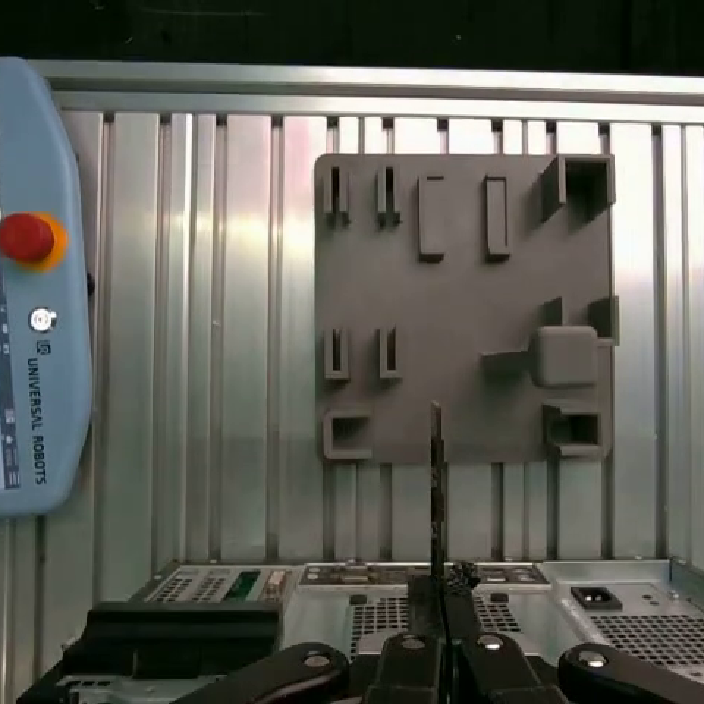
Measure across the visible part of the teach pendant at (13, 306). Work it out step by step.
Real size ≈ 29.0 cm
Edge pixels: (13, 59), (13, 515)
Apparent size = 515 - 59 = 456 px
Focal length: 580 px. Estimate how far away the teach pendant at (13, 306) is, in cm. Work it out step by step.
Distance = focal length × real size / apparent size = 580 × 29.0 / 456 = 36.9 cm
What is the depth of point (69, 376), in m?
0.363
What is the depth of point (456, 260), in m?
0.408
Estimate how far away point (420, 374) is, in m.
0.405
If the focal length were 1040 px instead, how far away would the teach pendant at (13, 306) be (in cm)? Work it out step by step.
Distance = focal length × real size / apparent size = 1040 × 29.0 / 456 = 66.1 cm
